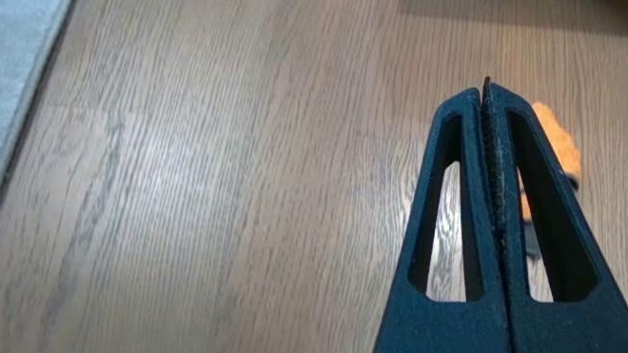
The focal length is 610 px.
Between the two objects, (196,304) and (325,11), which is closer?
(196,304)

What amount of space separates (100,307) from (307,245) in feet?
0.744

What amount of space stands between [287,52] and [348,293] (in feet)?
1.048

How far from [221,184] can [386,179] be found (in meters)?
0.194

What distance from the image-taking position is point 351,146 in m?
0.750

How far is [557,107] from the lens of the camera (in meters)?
0.739

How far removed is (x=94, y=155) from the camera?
0.779 metres

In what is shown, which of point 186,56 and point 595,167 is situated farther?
point 186,56

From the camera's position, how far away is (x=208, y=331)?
0.695m

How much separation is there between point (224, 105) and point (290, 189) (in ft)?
0.464

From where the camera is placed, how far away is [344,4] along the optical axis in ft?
2.695

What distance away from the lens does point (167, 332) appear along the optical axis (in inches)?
27.54

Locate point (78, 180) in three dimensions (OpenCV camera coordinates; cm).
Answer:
(-26.8, 0.1, 77.1)

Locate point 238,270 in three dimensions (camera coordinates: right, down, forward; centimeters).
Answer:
(-8.1, 10.2, 71.4)

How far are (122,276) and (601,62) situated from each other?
2.107 ft

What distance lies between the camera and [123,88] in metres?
0.808

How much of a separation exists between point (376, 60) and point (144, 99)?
291mm

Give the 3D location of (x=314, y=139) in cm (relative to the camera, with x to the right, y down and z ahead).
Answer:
(0.1, -4.7, 75.8)

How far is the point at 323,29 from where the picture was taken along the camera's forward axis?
0.811 meters

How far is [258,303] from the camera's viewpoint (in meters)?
0.699
